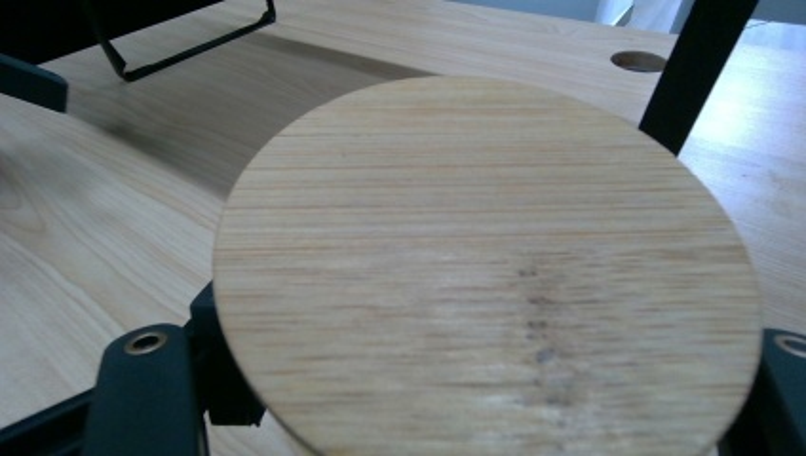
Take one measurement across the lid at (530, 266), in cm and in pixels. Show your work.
Real span ≈ 8.8 cm
Opposite edges: (213, 266), (751, 266)
Apparent span = 751 - 213 = 538 px
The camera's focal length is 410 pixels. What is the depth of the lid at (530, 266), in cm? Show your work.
Depth = focal length · real span / apparent span = 410 · 8.8 / 538 = 6.7 cm
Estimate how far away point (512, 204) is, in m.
0.07
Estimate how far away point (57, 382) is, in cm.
18.0
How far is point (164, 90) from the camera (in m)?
0.39
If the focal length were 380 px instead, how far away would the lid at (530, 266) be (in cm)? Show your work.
Depth = focal length · real span / apparent span = 380 · 8.8 / 538 = 6.2 cm
